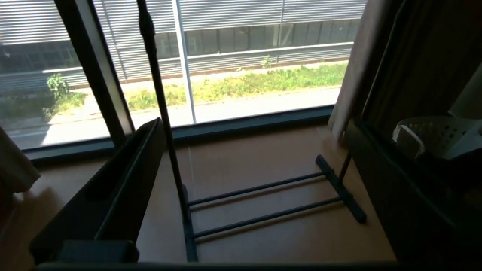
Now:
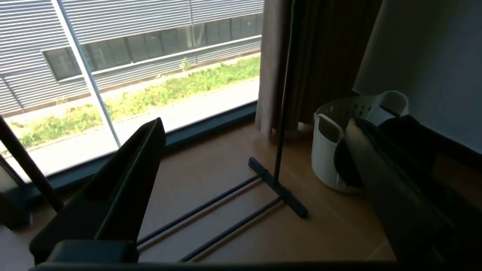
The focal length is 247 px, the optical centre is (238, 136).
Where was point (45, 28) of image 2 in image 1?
[159, 15]
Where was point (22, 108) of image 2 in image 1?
[125, 78]
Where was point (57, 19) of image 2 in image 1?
[171, 7]
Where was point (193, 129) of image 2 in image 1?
[260, 125]
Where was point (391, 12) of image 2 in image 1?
out of view
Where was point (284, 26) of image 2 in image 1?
[379, 35]
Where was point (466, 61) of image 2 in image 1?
out of view
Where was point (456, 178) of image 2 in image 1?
out of view
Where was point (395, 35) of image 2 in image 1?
out of view
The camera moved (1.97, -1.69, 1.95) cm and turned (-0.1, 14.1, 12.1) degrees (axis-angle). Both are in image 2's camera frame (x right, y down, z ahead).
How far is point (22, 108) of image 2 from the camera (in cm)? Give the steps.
Match in image 1: (125, 78)
Lens distortion: small
Without the rotation = (125, 78) rotated by (0.1, -14.1, -12.1) degrees = (28, 104)
Disparity in x = 28 − 22 = 6 px, too small to triangulate
Estimated depth ≈ 107.7 cm
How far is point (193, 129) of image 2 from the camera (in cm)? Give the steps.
Match in image 1: (260, 125)
Lens distortion: small
Without the rotation = (260, 125) rotated by (0.1, -14.1, -12.1) degrees = (196, 127)
Disparity in x = 196 − 193 = 3 px, too small to triangulate
Estimated depth ≈ 153.7 cm
